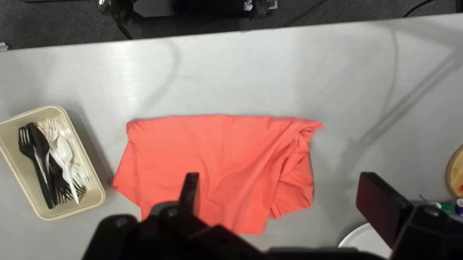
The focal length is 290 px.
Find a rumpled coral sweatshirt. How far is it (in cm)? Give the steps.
Pixel: (228, 166)
Edges: (117, 168), (313, 178)
Apparent size = √((313 - 117)² + (178 - 168)²) = 196 px
Physical size ≈ 41.1 cm
Distance = focal length · physical size / apparent size = 290 · 41.1 / 196 = 60.8 cm
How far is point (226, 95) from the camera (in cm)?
58.8
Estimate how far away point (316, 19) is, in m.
1.256
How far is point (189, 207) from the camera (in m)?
0.125
